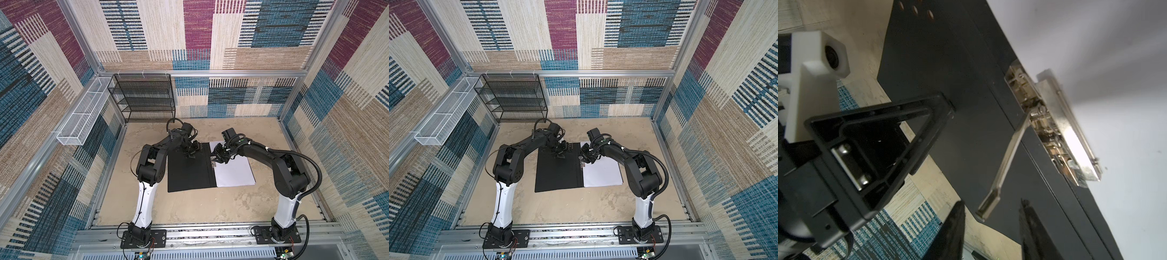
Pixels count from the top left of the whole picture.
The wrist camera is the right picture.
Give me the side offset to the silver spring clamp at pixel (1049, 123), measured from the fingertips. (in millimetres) right by 40
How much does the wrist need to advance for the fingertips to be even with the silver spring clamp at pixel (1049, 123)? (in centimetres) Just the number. 4.3
